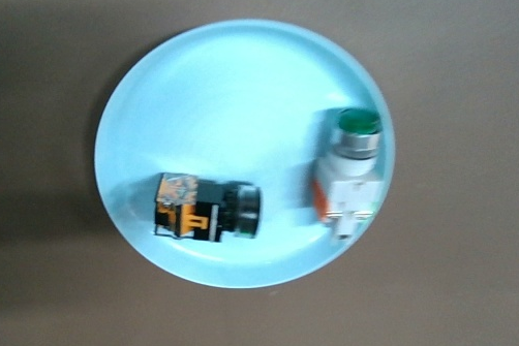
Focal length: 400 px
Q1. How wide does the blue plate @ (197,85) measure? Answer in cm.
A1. 18.4

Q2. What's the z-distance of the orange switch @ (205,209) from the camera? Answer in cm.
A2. 24.5

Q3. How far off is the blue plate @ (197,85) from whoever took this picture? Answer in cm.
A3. 23.6

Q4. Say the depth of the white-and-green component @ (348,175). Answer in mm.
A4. 237

